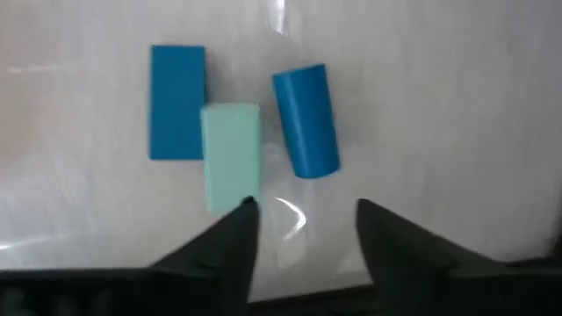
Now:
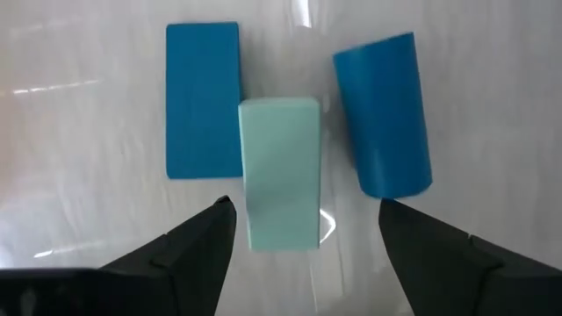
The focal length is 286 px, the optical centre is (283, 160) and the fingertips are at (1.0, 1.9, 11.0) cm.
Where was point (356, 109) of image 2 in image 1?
[287, 115]
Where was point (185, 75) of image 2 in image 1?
[165, 83]
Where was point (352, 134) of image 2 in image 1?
[284, 130]
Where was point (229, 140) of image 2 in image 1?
[195, 133]
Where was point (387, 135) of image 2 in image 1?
[306, 133]
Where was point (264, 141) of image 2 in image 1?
[221, 137]
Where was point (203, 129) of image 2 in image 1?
[176, 124]
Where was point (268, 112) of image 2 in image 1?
[222, 114]
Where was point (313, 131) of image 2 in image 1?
[255, 131]
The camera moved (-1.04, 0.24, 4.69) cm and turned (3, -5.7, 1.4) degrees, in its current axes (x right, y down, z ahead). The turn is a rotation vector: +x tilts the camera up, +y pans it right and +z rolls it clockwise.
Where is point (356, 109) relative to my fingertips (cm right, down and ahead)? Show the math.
Same point in image 1: (287, 115)
Lens distortion: small
Without the rotation = (287, 115) rotated by (-3, 5.7, -1.4) degrees = (315, 130)
Disparity in x = 315 - 356 = -41 px
Pixels from centre = 315 - 283 = 32 px
Depth = (focal length * move right - pixels from centre * move ahead) / disparity = (286 * (-1.04) - 32 * 4.69) / (-41) = (-297.44 - 150.08) / (-41) = -447.52 / (-41) = 10.9 cm
Right of the camera = (x - centre x) * depth / focal length = (356 - 283) * 10.9 / 286 = 2.8 cm
Down from the camera = (y - centre y) * depth / focal length = (109 - 160) * 10.9 / 286 = -1.9 cm
From the fingertips = (right, down, depth) - fingertips = (2.8, -1.9, 10.9) - (1.0, 1.9, 11.0) = (1.8, -3.8, -0.1) cm
If I closed now, would that point be between the fingertips? no
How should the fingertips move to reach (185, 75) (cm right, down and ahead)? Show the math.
Same point in image 1: (165, 83)
Lens distortion: small
Without the rotation = (165, 83) rotated by (-3, 5.7, -1.4) degrees = (197, 104)
Disparity in y = 104 - 75 = 29 px
Pixels from centre = 104 - 160 = -56 px
Depth = (focal length * move down - pixels from centre * move ahead) / disparity = (286 * 0.24 - (-56) * 4.69) / 29 = (68.64 - (-262.64)) / 29 = 331.28 / 29 = 11.4 cm
Right of the camera = (x - centre x) * depth / focal length = (185 - 283) * 11.4 / 286 = -3.9 cm
Down from the camera = (y - centre y) * depth / focal length = (75 - 160) * 11.4 / 286 = -3.4 cm
From the fingertips = (right, down, depth) - fingertips = (-3.9, -3.4, 11.4) - (1.0, 1.9, 11.0) = (-4.9, -5.3, 0.4) cm
If I closed now, would that point be between the fingertips? no
